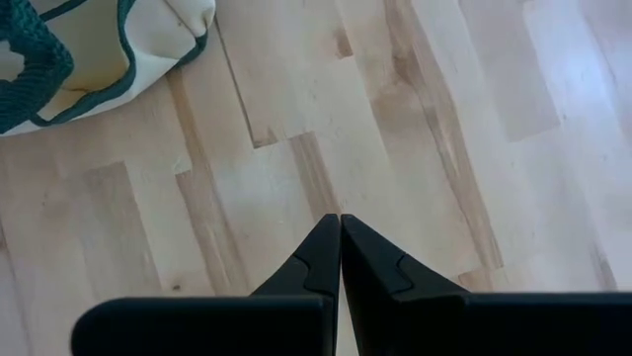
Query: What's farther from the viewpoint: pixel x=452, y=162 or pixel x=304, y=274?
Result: pixel x=452, y=162
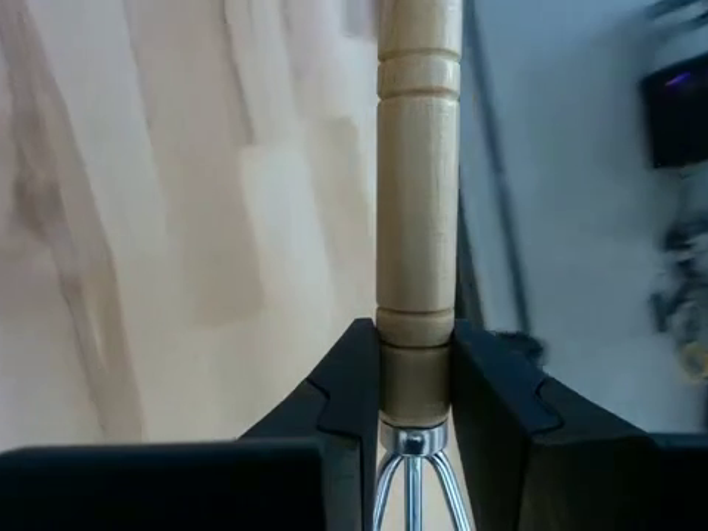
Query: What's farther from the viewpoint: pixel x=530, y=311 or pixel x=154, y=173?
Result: pixel x=530, y=311
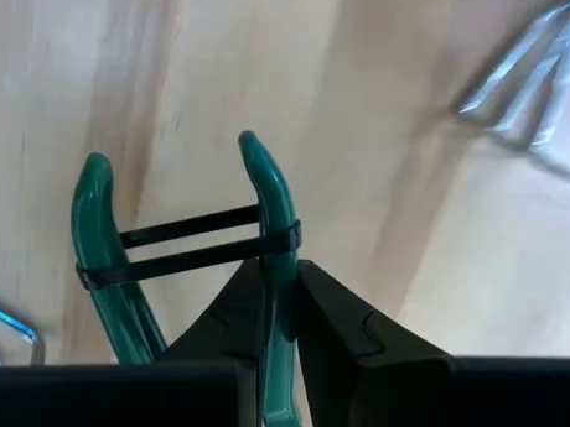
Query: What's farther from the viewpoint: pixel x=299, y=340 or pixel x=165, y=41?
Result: pixel x=165, y=41
